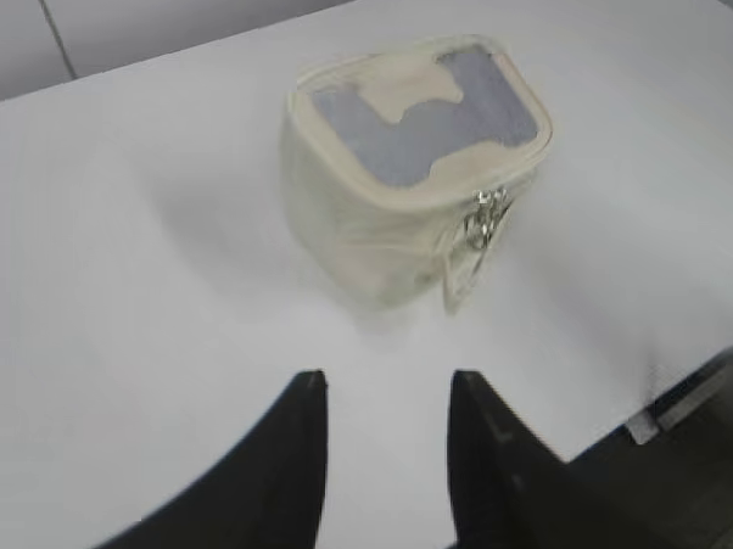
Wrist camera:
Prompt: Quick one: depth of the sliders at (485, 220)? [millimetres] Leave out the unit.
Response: 463

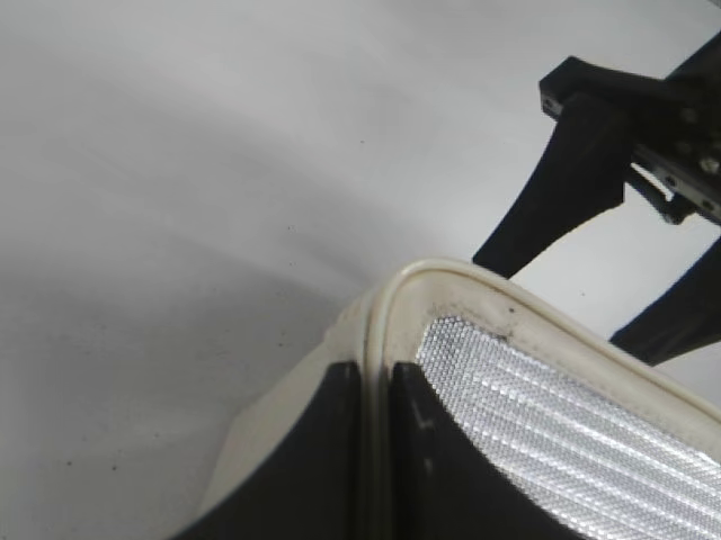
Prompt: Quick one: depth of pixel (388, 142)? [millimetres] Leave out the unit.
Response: 370

